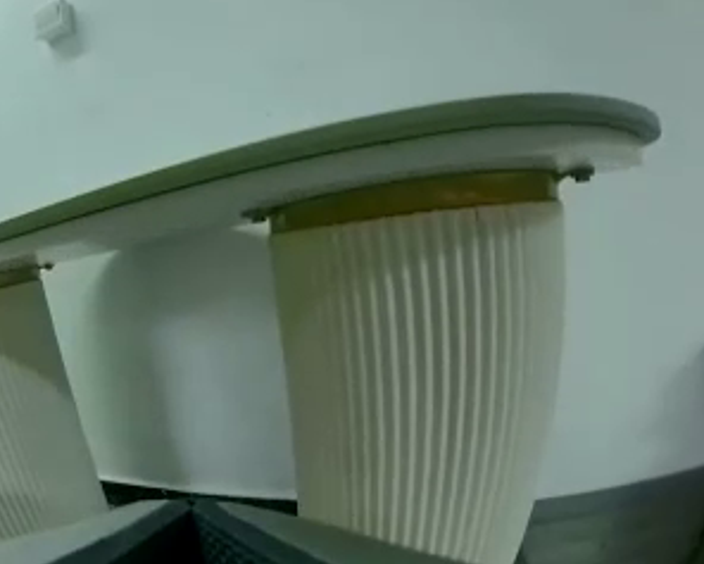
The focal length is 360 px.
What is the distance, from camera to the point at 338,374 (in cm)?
29.7

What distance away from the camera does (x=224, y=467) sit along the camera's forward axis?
77.2cm

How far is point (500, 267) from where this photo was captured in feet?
0.871

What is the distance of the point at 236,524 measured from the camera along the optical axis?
0.261 ft

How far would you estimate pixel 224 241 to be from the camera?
0.701 metres

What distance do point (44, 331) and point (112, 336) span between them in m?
0.306

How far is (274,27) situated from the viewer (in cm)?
64.3

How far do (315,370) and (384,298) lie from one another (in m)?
0.099

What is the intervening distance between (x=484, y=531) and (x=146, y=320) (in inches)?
28.58

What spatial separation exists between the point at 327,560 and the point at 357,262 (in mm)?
214

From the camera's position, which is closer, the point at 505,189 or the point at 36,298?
the point at 505,189

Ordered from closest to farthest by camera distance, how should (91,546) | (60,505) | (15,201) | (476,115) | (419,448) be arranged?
(91,546)
(476,115)
(419,448)
(60,505)
(15,201)

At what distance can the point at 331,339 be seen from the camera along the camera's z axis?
0.968 feet

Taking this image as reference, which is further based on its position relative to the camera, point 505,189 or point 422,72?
point 422,72

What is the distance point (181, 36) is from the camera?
0.623m

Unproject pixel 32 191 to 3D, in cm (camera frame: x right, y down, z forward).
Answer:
(-72.8, -25.2, 62.2)

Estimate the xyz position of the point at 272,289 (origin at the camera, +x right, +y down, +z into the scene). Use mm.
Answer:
(-156, 13, 721)

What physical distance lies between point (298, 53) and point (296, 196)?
0.555m

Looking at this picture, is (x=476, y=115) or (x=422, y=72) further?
(x=422, y=72)

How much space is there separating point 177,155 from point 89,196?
543 millimetres

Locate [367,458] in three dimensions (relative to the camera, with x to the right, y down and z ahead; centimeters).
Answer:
(2.0, 14.6, 29.6)

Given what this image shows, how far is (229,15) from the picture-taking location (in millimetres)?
628

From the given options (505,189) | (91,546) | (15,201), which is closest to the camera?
(91,546)
